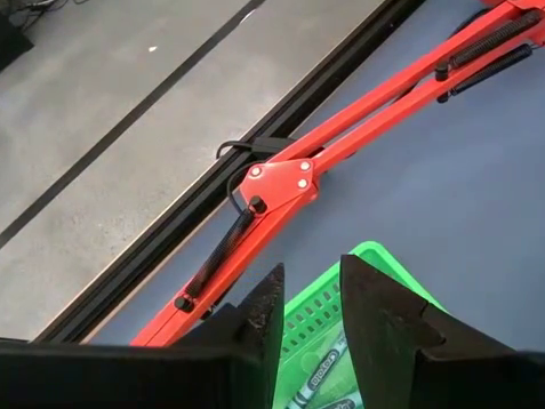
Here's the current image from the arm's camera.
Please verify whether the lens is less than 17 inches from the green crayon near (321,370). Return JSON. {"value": true}
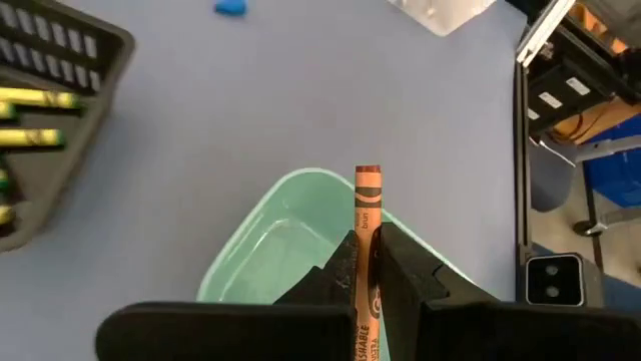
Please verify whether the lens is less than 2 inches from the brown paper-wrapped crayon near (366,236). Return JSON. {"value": false}
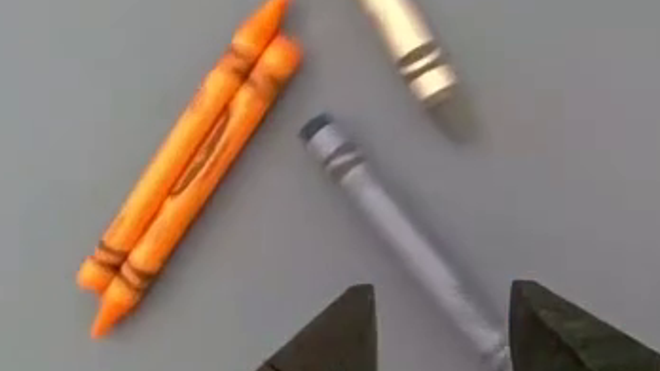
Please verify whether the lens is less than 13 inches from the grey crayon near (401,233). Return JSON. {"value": true}
